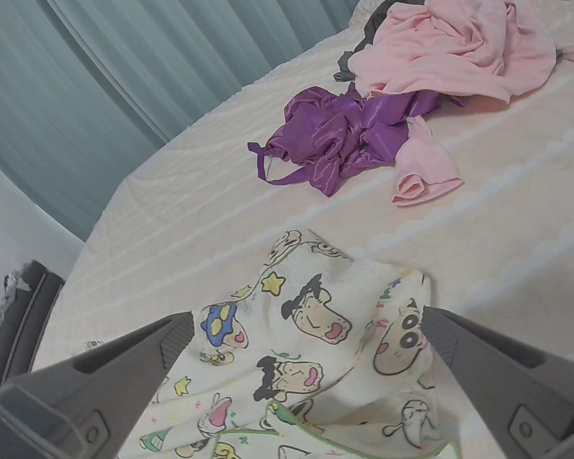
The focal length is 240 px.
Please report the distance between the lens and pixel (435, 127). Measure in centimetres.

24.8cm

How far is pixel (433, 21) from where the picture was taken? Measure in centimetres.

24.7cm

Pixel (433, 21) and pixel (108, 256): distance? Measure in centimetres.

92.2cm

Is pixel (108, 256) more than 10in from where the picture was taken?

yes

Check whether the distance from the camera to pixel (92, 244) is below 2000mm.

yes

